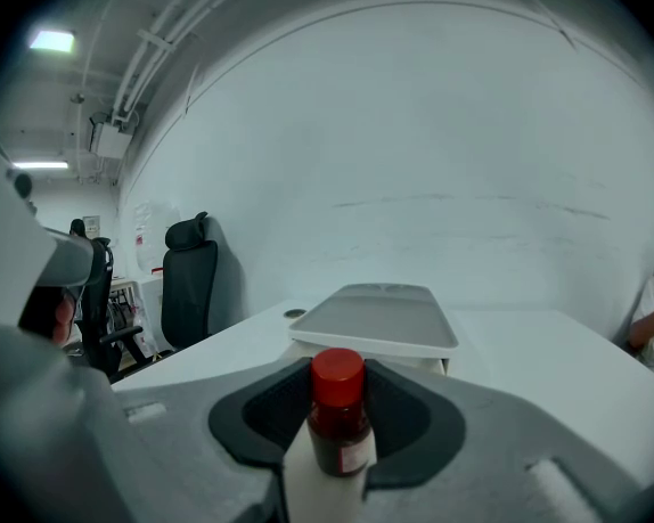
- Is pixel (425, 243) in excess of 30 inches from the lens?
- No
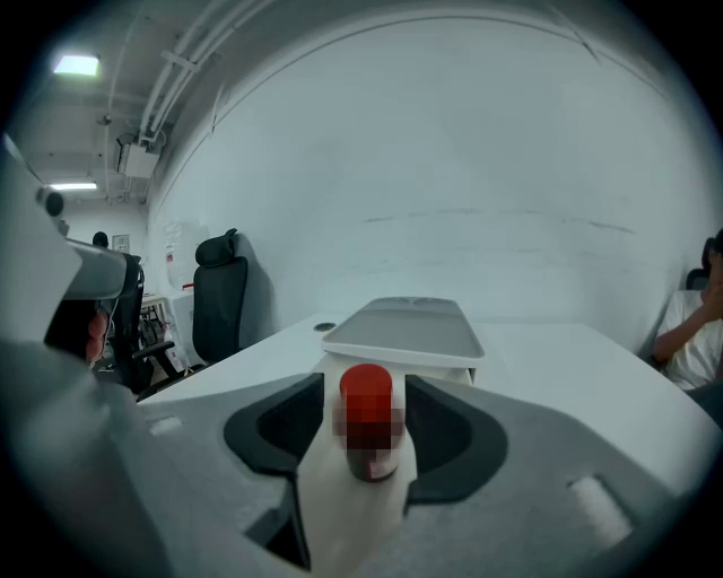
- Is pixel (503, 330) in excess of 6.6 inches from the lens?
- Yes
